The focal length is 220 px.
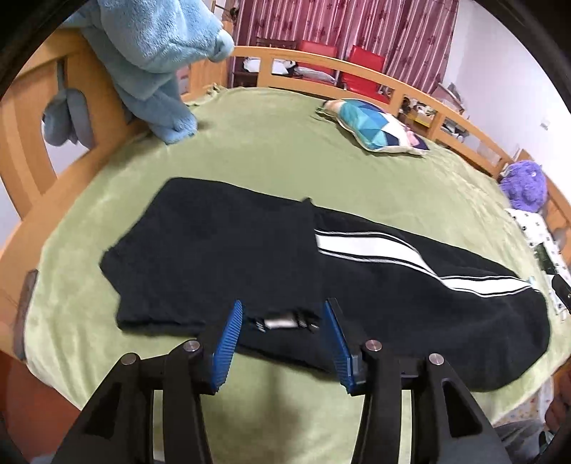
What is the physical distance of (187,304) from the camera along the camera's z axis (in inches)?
8.11

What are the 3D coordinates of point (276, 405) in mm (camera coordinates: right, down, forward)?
(-4, 147, 168)

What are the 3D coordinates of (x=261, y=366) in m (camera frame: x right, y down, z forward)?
(-0.019, 0.115, 0.191)

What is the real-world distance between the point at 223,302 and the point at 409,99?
215.5 centimetres

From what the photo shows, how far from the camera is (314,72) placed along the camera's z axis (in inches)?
54.09

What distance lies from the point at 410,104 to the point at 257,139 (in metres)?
1.773

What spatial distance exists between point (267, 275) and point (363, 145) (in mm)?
520

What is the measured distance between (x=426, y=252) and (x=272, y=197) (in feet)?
0.875

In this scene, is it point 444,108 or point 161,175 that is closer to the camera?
point 161,175

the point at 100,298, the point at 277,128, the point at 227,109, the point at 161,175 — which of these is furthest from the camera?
the point at 227,109

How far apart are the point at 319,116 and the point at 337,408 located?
0.868 m

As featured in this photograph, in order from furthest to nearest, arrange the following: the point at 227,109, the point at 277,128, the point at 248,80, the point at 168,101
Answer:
the point at 248,80 > the point at 227,109 > the point at 277,128 > the point at 168,101

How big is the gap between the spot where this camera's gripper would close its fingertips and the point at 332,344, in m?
0.049

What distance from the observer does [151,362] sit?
0.221 ft

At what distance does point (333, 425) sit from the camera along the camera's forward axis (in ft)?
0.522

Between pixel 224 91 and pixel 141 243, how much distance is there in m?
0.900

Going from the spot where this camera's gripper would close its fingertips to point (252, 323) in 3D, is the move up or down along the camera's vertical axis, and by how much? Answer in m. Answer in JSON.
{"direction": "down", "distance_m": 0.037}

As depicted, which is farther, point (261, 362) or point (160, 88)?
point (160, 88)

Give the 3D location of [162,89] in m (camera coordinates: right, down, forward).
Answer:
(-0.302, -0.406, 0.388)

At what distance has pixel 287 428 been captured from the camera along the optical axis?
0.503 feet

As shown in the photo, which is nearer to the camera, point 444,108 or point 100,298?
point 100,298

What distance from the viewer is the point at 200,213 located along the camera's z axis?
292 mm

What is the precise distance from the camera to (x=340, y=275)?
0.249m

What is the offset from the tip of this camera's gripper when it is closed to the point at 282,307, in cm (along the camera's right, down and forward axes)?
(0.1, 2.3, 7.9)

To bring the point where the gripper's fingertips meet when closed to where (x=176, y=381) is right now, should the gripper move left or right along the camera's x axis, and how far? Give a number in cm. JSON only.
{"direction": "left", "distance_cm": 3.4}

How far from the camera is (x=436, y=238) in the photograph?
0.372 m

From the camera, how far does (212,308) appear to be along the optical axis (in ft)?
0.681
